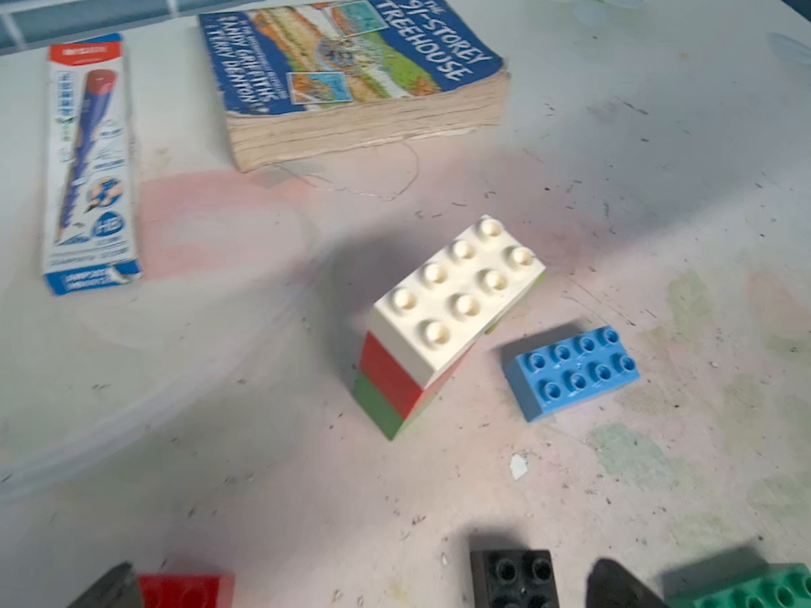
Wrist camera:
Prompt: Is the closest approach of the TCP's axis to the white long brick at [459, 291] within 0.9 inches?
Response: no

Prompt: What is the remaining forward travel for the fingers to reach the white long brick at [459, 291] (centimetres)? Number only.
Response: 9.1

